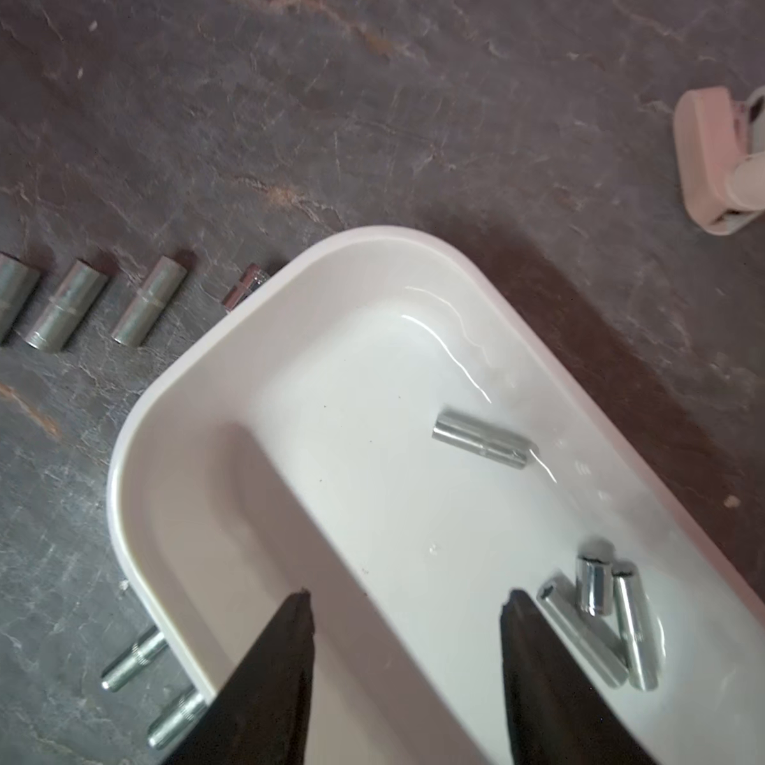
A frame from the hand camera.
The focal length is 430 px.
How much further along its pointing direction must the tool tip go to reach the level of the lone socket at (482, 440)?
Around 11.3cm
left or right for the lone socket at (482, 440)
Right
Whether the storage box at (206, 351) is to the gripper's right.
No
Determine if the end effector, advanced 20cm along its pointing direction, would still be short of the storage box at (206, 351).
No
